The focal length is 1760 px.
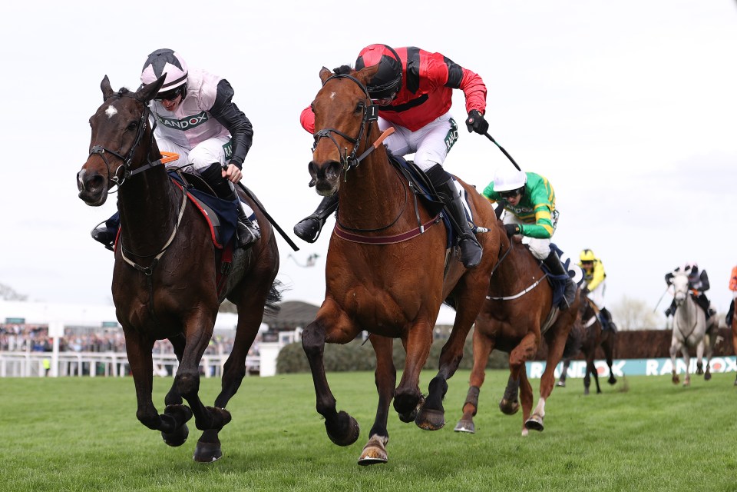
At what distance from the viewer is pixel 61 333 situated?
164ft

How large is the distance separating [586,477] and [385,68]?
10.1 feet

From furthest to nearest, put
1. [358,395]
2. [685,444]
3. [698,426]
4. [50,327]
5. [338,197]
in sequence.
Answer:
[50,327], [358,395], [698,426], [685,444], [338,197]

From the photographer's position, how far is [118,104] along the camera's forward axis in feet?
37.0

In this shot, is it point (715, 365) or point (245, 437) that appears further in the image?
point (715, 365)

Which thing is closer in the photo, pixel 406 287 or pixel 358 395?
pixel 406 287

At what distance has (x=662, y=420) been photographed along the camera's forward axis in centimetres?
2091

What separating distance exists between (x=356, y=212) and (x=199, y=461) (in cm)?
336

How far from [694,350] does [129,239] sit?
27.9 meters

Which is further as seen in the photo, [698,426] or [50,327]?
[50,327]

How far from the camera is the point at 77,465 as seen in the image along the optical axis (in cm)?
1402

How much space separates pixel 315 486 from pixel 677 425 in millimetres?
9459

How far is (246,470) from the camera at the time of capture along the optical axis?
42.4 feet

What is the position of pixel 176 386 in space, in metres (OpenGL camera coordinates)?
(-1.30, -0.95, -11.91)

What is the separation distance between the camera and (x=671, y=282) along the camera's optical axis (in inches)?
1432

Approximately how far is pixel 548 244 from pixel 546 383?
1744 millimetres

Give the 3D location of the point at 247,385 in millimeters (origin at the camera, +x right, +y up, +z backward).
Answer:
(-3095, -3567, -44937)

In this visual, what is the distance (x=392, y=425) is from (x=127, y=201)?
10353 mm

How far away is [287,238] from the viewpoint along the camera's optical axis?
584 inches

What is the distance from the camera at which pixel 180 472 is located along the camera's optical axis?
12711 millimetres

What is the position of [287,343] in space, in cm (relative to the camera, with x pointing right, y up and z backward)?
(-297, -356, -6437)

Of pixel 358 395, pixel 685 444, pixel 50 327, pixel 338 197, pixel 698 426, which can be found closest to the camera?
pixel 338 197

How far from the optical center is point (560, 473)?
12.6m
